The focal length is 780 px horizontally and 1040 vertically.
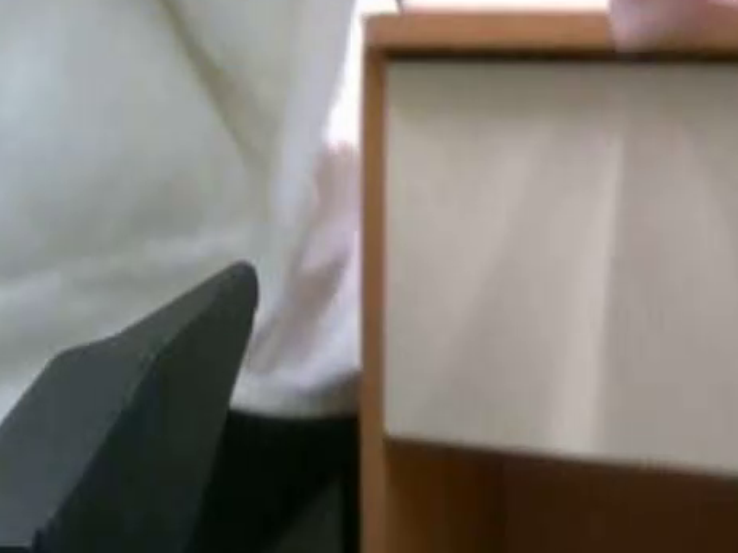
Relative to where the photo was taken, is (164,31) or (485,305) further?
(485,305)

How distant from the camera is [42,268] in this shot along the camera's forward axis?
0.794 ft

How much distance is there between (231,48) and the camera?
0.262 m

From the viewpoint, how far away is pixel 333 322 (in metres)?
0.475

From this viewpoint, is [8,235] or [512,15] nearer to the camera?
[8,235]

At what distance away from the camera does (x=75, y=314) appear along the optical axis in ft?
0.837

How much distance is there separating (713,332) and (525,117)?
0.384ft

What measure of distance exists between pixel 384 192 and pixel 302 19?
148mm

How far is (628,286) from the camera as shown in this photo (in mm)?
356

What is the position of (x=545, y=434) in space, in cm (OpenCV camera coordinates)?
(8.9, 5.9, 38.2)

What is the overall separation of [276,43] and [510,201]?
151mm

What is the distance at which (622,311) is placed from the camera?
0.358m

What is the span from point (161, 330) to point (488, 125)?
285 millimetres

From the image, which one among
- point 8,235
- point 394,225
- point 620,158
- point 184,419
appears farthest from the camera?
point 394,225

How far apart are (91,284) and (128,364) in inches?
6.50

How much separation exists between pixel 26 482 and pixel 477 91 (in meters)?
0.312

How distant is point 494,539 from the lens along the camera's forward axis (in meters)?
0.671

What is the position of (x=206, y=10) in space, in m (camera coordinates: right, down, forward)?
(-0.049, -0.062, 0.253)

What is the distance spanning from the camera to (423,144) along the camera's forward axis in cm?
38.7

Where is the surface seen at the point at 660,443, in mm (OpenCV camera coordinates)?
(141, 61, 359)

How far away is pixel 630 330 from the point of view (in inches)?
14.09

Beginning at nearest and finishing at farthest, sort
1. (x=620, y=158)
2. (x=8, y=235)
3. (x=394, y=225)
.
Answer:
(x=8, y=235) → (x=620, y=158) → (x=394, y=225)
